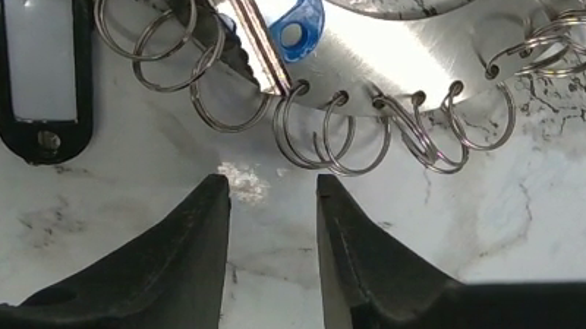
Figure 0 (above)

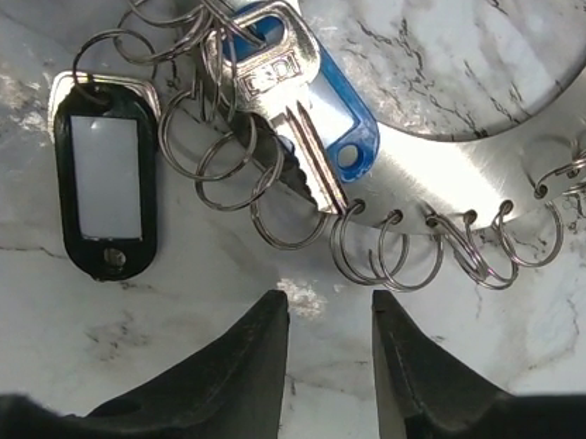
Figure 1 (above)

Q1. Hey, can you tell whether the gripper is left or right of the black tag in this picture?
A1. Right

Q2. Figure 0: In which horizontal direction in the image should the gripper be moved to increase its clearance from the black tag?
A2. Right

